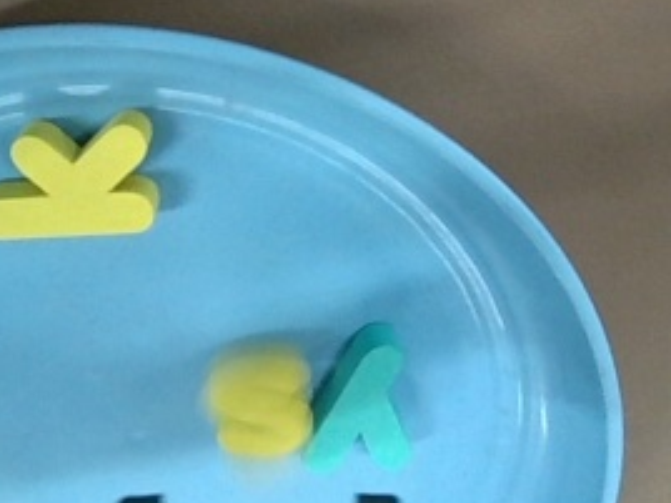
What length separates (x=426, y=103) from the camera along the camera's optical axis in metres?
0.18

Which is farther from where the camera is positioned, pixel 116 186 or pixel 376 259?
pixel 376 259

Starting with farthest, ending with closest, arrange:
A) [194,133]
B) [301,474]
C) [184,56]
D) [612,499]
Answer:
[301,474] → [612,499] → [194,133] → [184,56]

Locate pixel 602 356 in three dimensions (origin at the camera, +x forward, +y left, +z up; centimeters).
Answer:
(18.1, -4.9, -1.9)

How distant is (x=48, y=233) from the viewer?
0.18 m

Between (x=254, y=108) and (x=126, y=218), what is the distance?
31 mm

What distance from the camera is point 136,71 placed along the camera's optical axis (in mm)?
163

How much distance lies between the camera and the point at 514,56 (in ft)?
0.58

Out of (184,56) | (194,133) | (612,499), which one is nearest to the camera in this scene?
(184,56)

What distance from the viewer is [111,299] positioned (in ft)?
0.64

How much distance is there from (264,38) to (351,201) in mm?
35

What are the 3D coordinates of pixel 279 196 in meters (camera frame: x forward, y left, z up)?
(0.185, 0.011, 0.011)

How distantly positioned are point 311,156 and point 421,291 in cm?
3.9

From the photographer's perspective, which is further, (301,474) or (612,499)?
(301,474)

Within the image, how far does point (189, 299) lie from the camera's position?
196mm

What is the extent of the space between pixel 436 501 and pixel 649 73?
0.352 feet

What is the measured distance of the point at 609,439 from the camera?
0.629ft

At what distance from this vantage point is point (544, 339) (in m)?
0.19

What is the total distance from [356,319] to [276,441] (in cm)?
3.2

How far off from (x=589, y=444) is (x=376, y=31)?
93mm

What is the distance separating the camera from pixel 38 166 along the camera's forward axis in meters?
0.17

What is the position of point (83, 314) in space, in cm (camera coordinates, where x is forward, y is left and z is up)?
(19.6, 5.1, -1.2)
